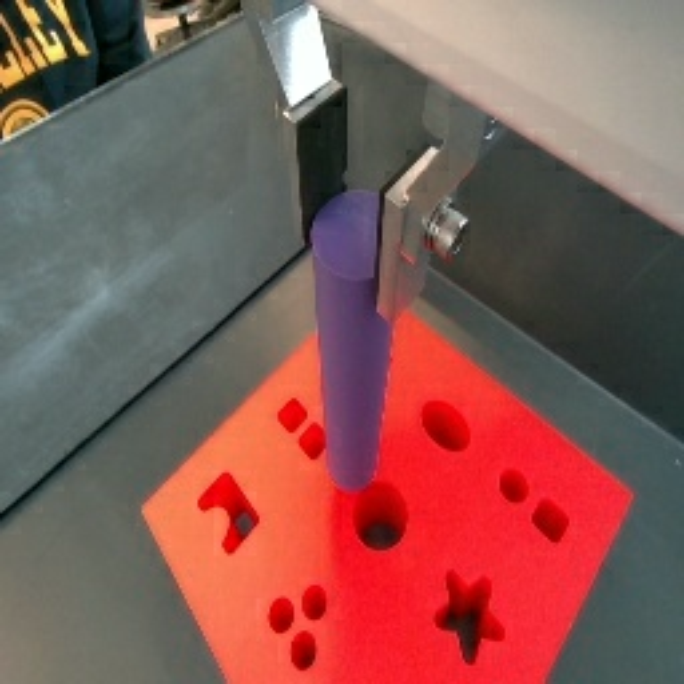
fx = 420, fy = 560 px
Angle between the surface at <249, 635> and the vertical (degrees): 89 degrees
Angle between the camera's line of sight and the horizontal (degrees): 49 degrees
